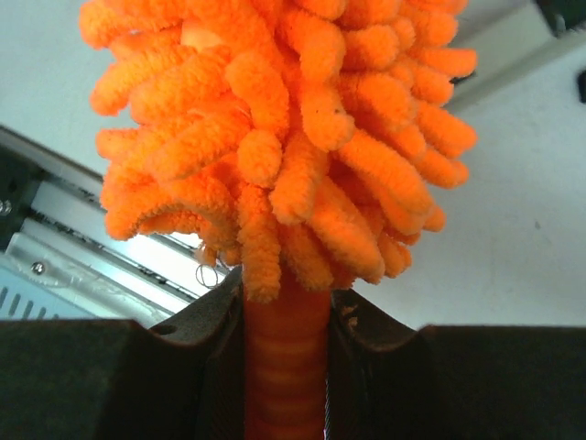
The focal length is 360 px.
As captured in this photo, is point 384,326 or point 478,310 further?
point 478,310

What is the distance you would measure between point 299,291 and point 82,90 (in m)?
0.248

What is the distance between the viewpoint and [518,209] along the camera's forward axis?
23.3 centimetres

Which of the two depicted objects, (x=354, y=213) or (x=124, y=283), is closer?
(x=354, y=213)

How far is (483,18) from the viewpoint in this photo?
229 millimetres

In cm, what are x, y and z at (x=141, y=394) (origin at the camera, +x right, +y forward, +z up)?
(-1.5, 3.6, -1.7)

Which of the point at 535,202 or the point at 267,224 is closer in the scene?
the point at 267,224

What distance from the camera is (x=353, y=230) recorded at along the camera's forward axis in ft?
0.249

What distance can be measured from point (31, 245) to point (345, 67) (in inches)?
10.72

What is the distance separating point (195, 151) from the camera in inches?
2.70

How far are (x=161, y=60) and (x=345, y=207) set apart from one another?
4.9cm

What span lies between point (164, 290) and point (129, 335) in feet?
0.762

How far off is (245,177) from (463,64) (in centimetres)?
6.7

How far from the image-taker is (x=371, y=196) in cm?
8.5

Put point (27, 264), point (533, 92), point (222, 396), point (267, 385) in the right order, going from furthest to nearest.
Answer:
point (27, 264) > point (533, 92) > point (267, 385) > point (222, 396)

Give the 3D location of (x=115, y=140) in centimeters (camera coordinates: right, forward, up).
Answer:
(-3.7, 7.6, 1.8)

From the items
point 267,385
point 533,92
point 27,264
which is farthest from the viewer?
point 27,264

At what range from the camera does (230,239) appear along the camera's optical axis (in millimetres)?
80

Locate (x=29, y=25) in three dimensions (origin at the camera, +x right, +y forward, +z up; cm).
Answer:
(-18.6, 25.5, 14.0)

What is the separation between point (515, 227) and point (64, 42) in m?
0.332

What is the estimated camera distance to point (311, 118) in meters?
0.072

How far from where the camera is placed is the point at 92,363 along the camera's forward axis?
0.032 m

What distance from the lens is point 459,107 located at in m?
0.228
